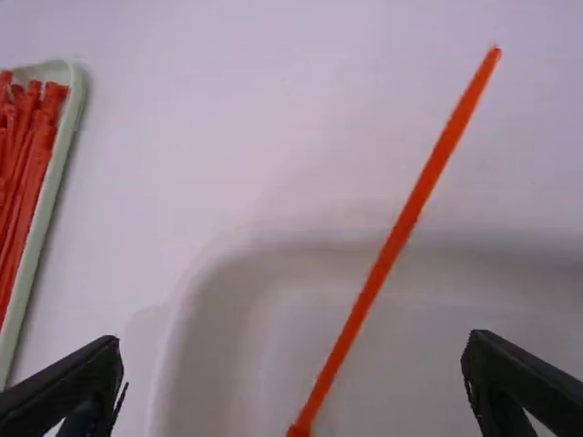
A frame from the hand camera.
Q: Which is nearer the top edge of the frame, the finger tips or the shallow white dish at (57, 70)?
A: The shallow white dish at (57, 70).
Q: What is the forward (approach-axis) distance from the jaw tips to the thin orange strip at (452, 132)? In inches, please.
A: 3.9
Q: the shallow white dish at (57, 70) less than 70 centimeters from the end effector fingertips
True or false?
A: True.
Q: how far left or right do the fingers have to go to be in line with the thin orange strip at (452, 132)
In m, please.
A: right: 0.074
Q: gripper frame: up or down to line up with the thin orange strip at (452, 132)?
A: up
